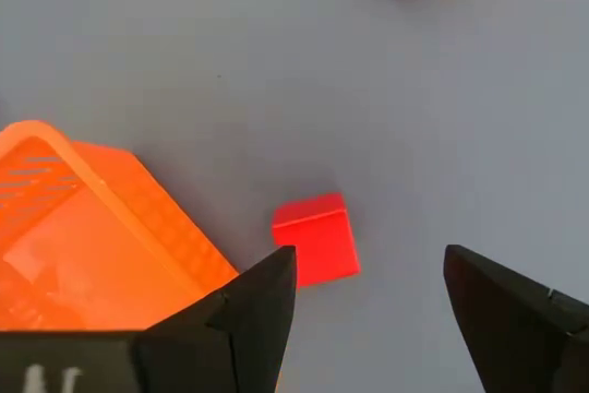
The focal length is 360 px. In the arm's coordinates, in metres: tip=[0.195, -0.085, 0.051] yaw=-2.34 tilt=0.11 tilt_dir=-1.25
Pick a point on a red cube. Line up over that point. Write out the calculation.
Red cube: at (315, 237)
Where the gripper would land: (351, 207)
Gap right in the picture ≈ -0.017 m
Gap up in the picture ≈ -0.004 m
Picture right, in the arm's axes = (cos(yaw), sin(yaw)) = (cos(-2.34), sin(-2.34)) = (-0.696, -0.718)
Picture up, in the arm's axes = (-sin(yaw), cos(yaw)) = (0.718, -0.696)
Move = gap right × picture right + gap up × picture up = -0.017 × (-0.696, -0.718) + (-0.004) × (0.718, -0.696) = (0.009, 0.015) m
Goal = tip + move = (0.195, -0.085) + (0.009, 0.015) = (0.204, -0.070) m
Length of the move = √(0.009² + 0.015²) = 0.017 m
Lined up before moving (within 0.02 m)? 0.017 < 0.02, so yes
